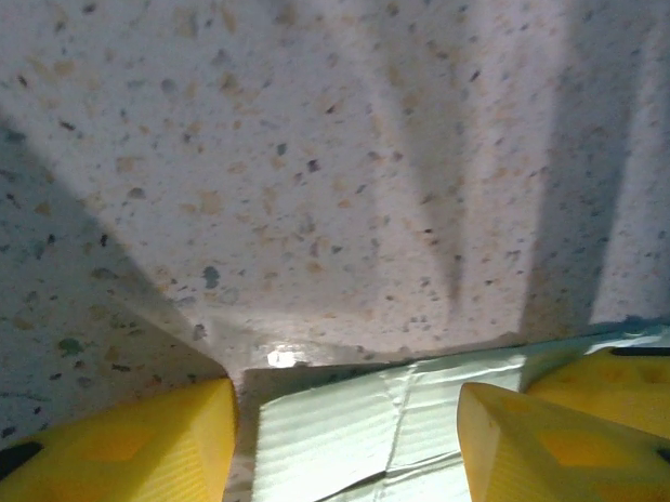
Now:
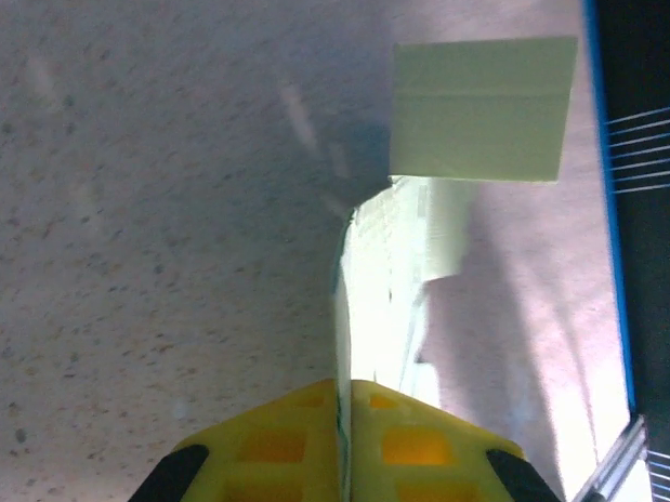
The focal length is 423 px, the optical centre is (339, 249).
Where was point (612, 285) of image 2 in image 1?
out of view
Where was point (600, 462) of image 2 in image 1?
out of view
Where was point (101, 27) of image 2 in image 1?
[321, 98]
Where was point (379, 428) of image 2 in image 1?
on the gripper
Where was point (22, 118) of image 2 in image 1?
[104, 318]
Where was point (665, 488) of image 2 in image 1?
out of view
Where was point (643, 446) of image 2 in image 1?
out of view
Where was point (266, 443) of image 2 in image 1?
on the gripper
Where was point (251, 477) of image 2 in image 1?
on the gripper
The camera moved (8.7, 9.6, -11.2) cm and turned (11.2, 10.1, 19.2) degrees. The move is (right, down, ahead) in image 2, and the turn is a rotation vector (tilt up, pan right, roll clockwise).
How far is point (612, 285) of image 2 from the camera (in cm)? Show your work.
In image 1: out of view, so can't triangulate
Estimated depth ≈ 62.6 cm
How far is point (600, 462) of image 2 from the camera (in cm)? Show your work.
In image 1: out of view, so can't triangulate
Estimated depth ≈ 56.0 cm
